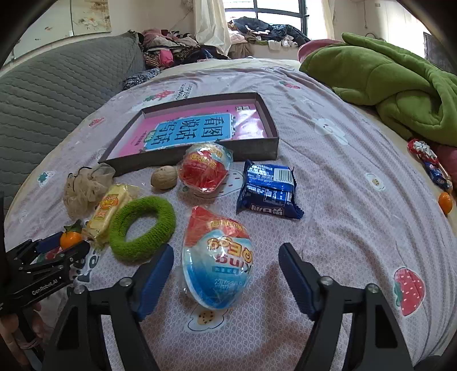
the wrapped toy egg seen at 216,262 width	4.5cm.
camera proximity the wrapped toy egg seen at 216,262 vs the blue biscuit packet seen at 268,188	The wrapped toy egg.
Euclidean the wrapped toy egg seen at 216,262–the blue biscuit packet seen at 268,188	10.0cm.
